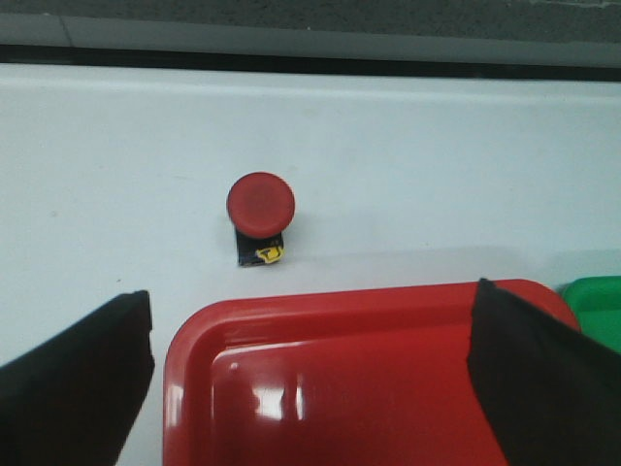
[request] Give the depth of pixel (392,232) relative to the camera. Report lengths in millimetres. Number only.
[reply] 355
[request] Depth estimate for pixel (367,186), please. Report lengths in millimetres. Number only.
[reply] 367
[request] What's the distance to pixel (505,410) from the camera position in millimetres? Number only.
[reply] 89
[request] For the log: distance between pixel (367,186) and pixel (451,116) in millimetres? Number only.
[reply] 102
